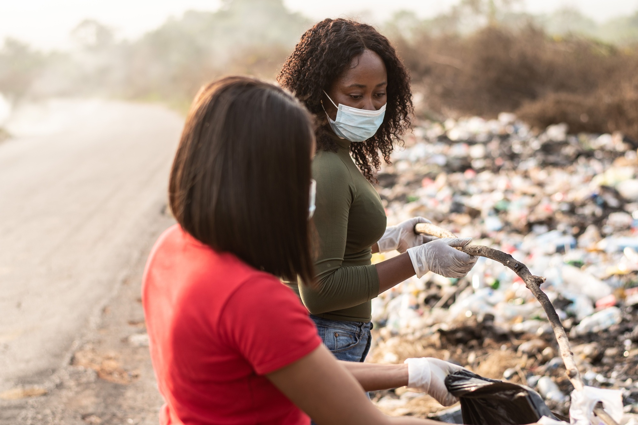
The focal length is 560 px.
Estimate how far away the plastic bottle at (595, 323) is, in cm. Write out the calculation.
Edge pixels: (569, 334), (620, 312)
Real span: about 32.9 cm
Span in the image = sqrt((620 - 569)^2 + (334 - 312)^2) = 56 px
Depth = focal length * real span / span in the image = 560 * 32.9 / 56 = 329.0 cm
